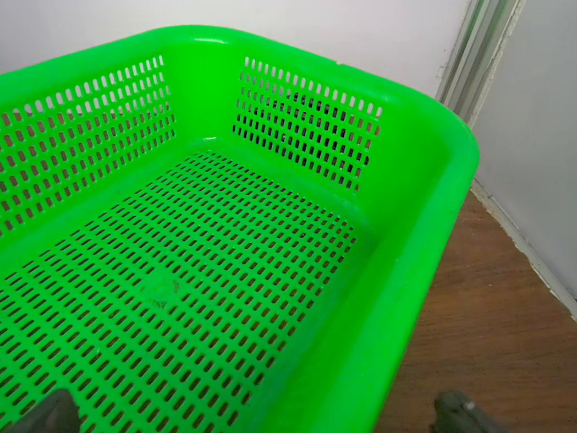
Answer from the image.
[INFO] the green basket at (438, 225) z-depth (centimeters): 17.7
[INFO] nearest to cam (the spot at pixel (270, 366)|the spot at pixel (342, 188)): spot at pixel (270, 366)
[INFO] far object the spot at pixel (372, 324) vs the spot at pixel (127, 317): spot at pixel (127, 317)
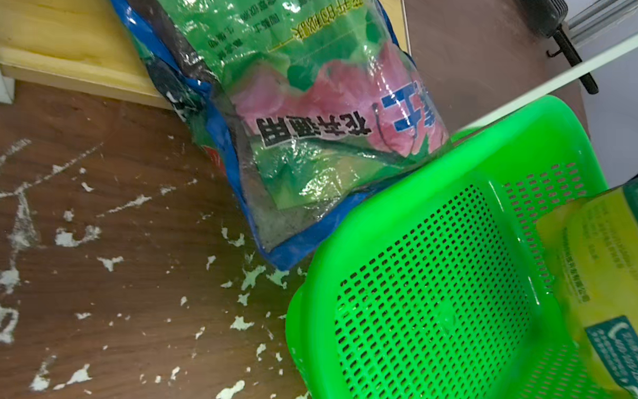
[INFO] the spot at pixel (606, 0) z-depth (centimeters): 70.4
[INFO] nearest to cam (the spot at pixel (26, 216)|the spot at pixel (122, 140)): spot at pixel (26, 216)
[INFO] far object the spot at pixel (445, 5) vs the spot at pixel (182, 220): spot at pixel (445, 5)
